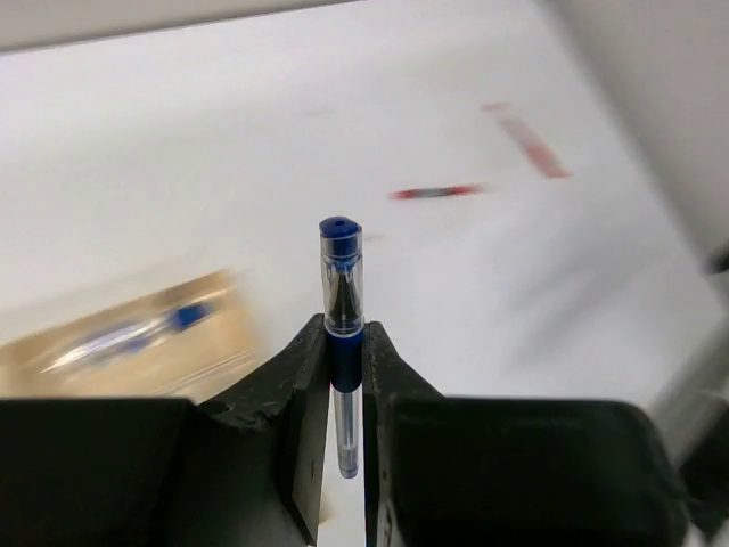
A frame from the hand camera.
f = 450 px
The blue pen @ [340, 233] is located 5.1 centimeters from the end effector's fingertips.
